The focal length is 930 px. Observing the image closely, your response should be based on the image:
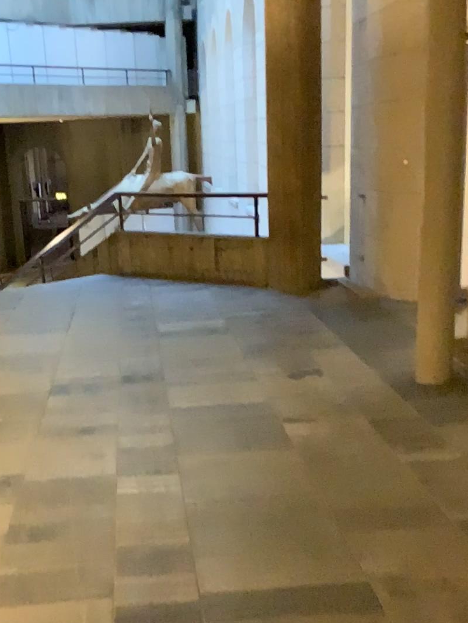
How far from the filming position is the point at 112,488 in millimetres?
4257

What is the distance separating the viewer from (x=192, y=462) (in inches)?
179

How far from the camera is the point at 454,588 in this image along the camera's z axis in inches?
126

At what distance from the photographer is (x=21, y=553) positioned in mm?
3571

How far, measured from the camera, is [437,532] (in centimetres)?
368

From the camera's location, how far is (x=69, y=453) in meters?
4.74
